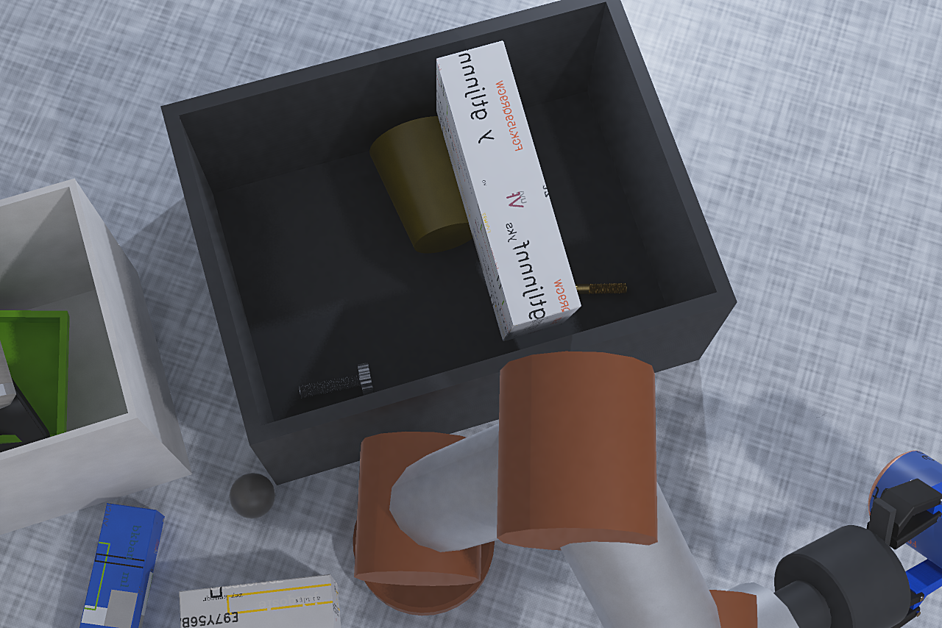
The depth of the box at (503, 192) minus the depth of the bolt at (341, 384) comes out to -16 centimetres.
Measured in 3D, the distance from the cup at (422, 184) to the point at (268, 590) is 38 centimetres.
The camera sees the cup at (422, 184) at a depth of 119 centimetres.
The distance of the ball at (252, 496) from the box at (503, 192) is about 35 centimetres.
